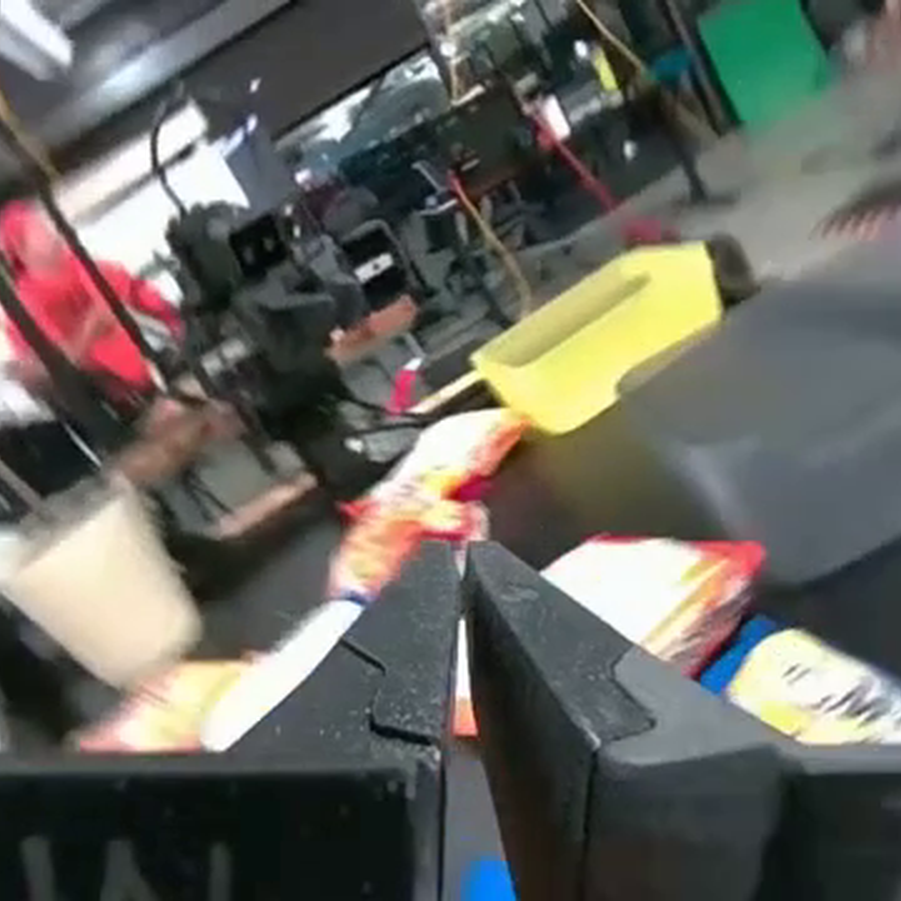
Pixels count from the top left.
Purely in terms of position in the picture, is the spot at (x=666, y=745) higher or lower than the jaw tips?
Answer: lower
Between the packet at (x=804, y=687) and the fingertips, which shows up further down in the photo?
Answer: the packet at (x=804, y=687)
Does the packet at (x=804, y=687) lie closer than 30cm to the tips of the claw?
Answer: yep
